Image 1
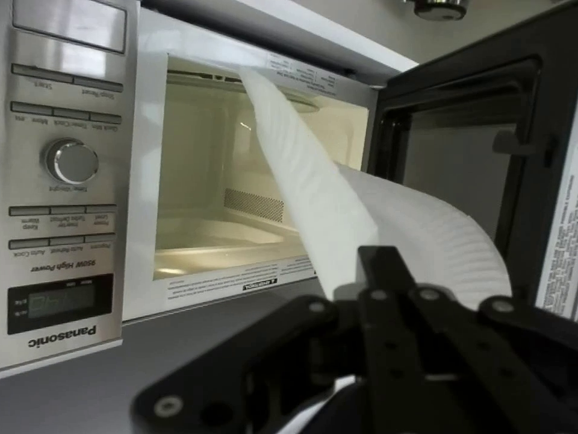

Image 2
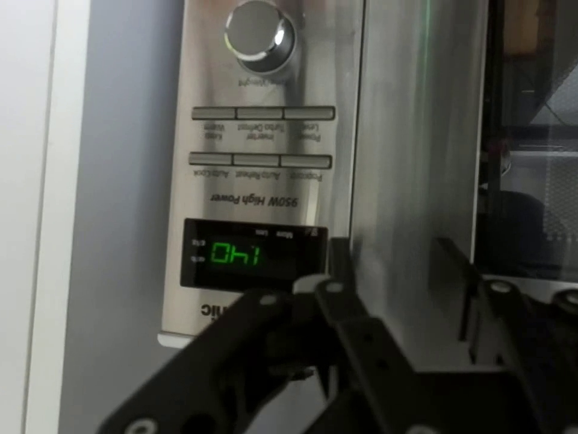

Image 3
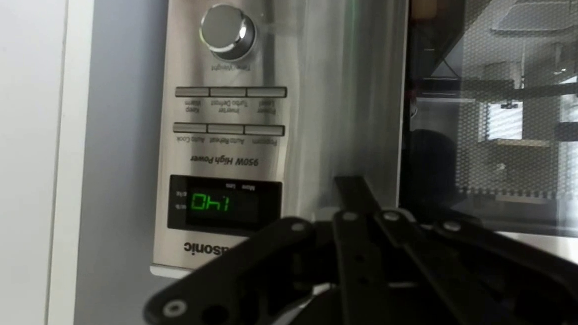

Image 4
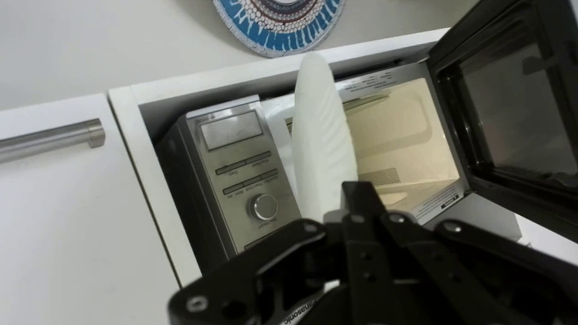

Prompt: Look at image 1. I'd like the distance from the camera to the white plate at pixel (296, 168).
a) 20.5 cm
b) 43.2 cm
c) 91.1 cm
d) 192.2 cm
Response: a)

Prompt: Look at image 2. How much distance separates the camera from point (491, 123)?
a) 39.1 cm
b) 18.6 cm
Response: b)

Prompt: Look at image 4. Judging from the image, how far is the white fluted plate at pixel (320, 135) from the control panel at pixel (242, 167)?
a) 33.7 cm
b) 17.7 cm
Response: b)

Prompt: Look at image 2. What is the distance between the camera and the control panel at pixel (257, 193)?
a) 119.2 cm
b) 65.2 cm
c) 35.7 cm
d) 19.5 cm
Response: d)

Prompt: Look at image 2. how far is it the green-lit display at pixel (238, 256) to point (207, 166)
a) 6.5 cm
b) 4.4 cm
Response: b)

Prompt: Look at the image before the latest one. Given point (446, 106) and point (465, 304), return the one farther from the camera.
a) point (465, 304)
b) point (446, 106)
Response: b)

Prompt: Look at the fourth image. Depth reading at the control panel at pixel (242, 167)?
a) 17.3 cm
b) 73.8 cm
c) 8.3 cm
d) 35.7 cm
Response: d)

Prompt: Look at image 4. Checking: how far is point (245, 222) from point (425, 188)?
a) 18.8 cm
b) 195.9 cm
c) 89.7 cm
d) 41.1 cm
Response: d)

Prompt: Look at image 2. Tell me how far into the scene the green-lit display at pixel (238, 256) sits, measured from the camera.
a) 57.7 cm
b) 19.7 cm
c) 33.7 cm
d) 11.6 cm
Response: b)

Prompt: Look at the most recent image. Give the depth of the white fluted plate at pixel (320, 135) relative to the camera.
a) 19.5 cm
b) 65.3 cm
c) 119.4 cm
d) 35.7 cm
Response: a)

